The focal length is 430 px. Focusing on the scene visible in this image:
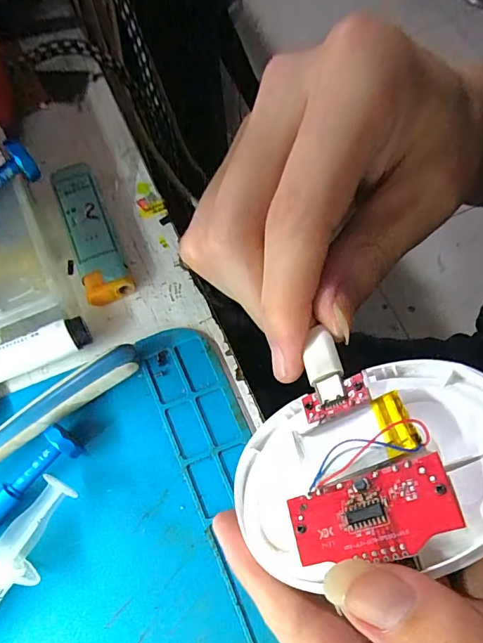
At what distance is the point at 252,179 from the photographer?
15.3 centimetres

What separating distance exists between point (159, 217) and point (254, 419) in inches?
4.70

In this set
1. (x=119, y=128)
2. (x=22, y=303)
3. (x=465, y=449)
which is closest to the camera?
(x=465, y=449)

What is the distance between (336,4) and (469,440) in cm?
226.1

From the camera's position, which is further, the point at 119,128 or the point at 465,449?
the point at 119,128

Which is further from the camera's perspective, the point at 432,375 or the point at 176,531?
the point at 176,531

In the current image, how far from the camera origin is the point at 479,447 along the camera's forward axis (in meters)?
0.109

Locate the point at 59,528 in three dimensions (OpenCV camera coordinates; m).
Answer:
(-0.078, 0.089, 0.166)

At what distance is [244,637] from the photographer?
5.50 inches

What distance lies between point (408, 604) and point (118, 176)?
246 mm

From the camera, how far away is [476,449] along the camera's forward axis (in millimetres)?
110

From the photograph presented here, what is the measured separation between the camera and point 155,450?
0.182 m

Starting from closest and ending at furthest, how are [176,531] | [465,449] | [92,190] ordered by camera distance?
[465,449]
[176,531]
[92,190]

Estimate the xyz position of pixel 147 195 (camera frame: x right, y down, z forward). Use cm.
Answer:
(-4.9, -5.6, 25.7)

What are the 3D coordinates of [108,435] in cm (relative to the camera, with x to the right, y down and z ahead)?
(-6.0, 5.4, 18.9)

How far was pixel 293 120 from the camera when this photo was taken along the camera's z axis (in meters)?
0.155

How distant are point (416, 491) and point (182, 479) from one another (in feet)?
0.336

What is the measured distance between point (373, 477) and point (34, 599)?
0.483 feet

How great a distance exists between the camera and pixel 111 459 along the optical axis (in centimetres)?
18.1

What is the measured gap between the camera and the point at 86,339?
203 mm

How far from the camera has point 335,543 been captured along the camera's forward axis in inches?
4.13

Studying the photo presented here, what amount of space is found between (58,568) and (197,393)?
0.097 meters
